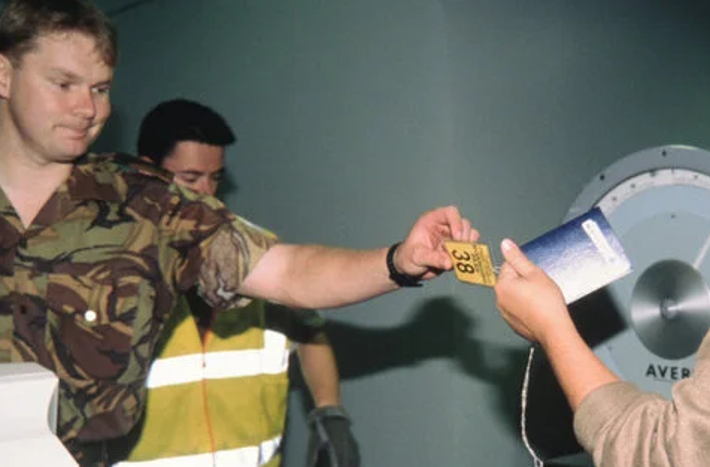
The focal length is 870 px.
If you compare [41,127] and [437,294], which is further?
[437,294]

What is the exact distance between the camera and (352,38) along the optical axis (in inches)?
141

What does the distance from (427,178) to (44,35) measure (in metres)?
1.78

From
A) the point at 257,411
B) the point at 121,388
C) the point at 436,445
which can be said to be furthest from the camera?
the point at 436,445

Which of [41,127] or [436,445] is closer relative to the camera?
[41,127]

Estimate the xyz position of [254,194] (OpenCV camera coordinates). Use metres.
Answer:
(-0.45, -0.17, 4.05)

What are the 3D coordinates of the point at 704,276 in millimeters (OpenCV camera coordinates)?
(607, 74, 1471)

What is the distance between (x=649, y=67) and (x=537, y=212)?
103 centimetres

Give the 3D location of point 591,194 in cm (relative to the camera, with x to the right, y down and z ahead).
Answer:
(46, -8, 166)

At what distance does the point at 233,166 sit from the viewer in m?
4.18

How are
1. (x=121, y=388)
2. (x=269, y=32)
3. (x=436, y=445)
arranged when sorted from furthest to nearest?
(x=269, y=32) > (x=436, y=445) > (x=121, y=388)

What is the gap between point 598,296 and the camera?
1.65 m

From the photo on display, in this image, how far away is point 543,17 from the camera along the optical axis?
356 cm

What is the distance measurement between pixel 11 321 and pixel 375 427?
203cm

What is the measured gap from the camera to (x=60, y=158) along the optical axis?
1.79 meters

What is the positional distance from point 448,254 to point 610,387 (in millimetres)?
557

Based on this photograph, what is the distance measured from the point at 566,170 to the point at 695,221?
2181mm

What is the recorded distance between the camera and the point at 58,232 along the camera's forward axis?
1.79 meters

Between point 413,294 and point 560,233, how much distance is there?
79.7 inches

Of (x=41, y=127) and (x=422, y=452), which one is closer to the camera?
(x=41, y=127)

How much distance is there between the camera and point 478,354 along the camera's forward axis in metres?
3.27

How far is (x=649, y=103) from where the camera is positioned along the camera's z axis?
3.97 m

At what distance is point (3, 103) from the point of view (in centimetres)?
181
